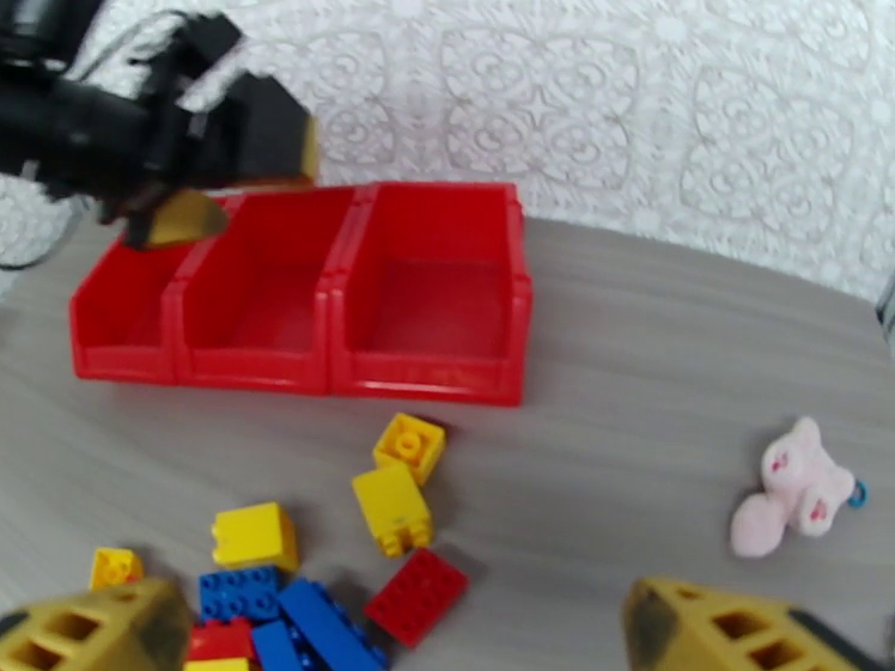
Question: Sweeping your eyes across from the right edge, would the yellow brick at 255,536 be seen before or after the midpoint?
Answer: after

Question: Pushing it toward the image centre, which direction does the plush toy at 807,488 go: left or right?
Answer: left

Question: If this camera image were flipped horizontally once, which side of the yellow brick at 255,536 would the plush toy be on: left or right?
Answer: left

